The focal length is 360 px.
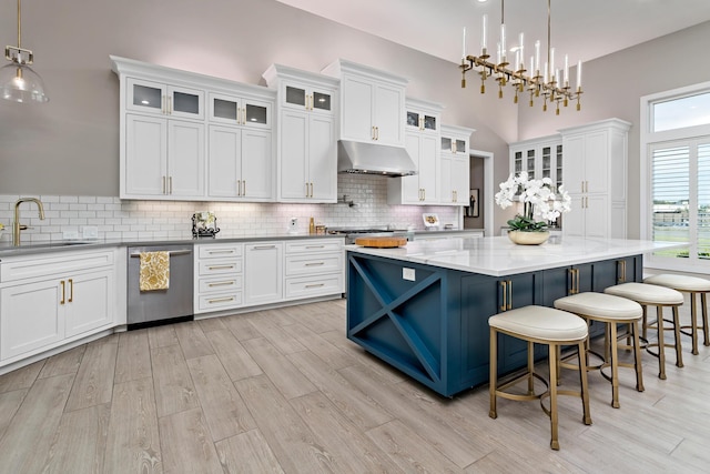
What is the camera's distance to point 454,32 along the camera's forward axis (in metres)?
5.77

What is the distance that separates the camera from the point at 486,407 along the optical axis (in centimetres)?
213

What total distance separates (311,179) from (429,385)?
3.21 metres

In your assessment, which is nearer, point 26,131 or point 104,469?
point 104,469

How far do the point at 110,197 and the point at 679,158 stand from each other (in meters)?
7.97

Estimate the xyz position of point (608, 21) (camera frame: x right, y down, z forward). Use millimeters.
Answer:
(3775, -3205, 5387)

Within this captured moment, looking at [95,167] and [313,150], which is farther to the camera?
[313,150]

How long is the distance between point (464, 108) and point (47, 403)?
24.2 feet

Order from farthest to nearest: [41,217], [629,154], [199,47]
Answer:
[629,154] > [199,47] > [41,217]

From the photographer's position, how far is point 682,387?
237cm

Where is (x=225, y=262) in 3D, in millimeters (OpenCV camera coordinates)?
(-1456, 287, 4074)

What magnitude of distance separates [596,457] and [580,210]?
572cm

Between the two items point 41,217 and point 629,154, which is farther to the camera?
point 629,154

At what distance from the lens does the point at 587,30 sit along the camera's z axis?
5.62 meters

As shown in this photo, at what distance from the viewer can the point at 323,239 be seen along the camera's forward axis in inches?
187

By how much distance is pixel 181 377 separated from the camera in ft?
8.30

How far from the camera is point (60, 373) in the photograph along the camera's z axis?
2615mm

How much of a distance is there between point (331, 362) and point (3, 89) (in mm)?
3390

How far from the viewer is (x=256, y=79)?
482 cm

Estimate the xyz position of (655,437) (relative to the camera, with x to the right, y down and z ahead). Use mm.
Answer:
(1518, 1015, 1829)

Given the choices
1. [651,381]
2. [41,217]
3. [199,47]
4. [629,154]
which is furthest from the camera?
[629,154]

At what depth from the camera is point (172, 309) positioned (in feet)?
12.5

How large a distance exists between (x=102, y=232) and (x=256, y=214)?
1.70 meters
